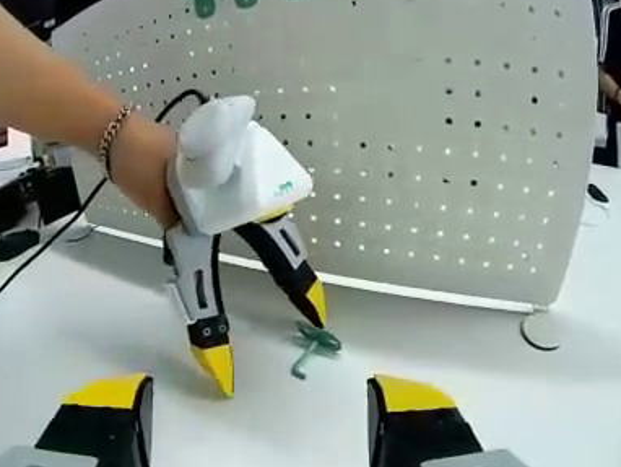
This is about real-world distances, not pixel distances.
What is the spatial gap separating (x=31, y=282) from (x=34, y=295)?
4.4 cm

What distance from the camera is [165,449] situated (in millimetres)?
190

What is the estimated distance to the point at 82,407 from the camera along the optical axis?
0.069 meters

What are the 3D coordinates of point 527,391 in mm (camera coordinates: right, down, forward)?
(184, 128, 220)

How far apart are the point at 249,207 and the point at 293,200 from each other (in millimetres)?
30

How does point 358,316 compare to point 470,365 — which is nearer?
point 470,365

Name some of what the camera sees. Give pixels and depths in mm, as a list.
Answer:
- hook (312, 347): 287 mm
- pegboard (429, 96): 264 mm

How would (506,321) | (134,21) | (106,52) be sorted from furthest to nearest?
1. (106,52)
2. (134,21)
3. (506,321)

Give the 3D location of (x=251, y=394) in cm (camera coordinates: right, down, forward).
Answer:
(-4.2, 12.5, 24.4)

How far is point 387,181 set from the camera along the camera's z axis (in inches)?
12.26

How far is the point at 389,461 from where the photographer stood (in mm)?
67

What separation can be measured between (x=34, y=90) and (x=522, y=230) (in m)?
0.408

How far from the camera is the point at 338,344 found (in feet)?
0.920

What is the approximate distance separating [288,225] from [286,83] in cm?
13.6

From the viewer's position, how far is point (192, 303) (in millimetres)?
215

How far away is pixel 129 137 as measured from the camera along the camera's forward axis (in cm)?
20.8

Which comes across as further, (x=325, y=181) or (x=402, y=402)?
(x=325, y=181)

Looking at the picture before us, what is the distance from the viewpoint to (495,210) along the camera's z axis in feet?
0.929
